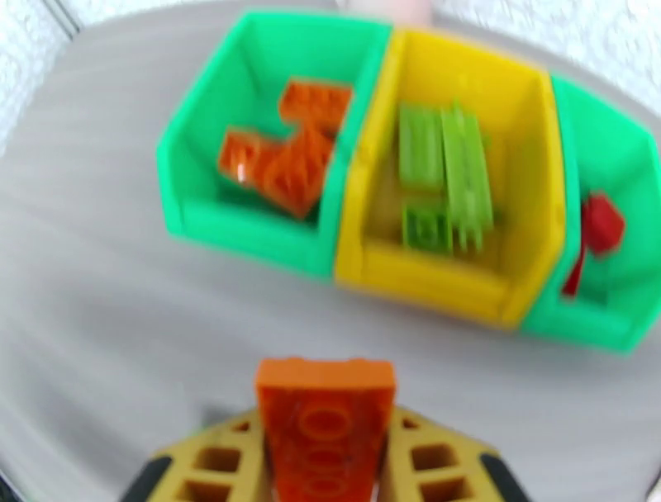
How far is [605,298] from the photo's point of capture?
0.691 feet

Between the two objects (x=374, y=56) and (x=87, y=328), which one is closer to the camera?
(x=374, y=56)

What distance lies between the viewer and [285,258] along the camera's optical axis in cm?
20.8

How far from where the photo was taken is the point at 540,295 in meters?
0.170

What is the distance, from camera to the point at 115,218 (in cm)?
26.6

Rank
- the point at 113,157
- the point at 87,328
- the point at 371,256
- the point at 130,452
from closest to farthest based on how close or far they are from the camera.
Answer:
the point at 371,256, the point at 130,452, the point at 87,328, the point at 113,157

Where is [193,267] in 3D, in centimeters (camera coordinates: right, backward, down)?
(-10.1, -24.8, 1.0)

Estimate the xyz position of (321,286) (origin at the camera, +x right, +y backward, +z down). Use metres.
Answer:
(-0.004, -0.237, 0.023)

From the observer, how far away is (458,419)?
20.4 centimetres

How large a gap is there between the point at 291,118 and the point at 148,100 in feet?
0.578

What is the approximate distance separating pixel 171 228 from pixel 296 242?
0.300 ft

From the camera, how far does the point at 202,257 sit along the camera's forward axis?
24.9 centimetres

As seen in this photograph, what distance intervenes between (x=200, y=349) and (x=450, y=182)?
21.2cm

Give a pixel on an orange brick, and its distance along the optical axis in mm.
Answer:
(325,413), 67 mm

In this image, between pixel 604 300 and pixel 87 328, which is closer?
pixel 604 300

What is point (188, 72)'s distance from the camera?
305 mm

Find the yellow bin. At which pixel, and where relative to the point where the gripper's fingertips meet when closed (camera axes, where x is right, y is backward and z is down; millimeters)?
(430,281), offset (56, -99, -33)

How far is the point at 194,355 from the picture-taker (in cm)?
23.1

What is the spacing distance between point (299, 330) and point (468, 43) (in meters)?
0.235
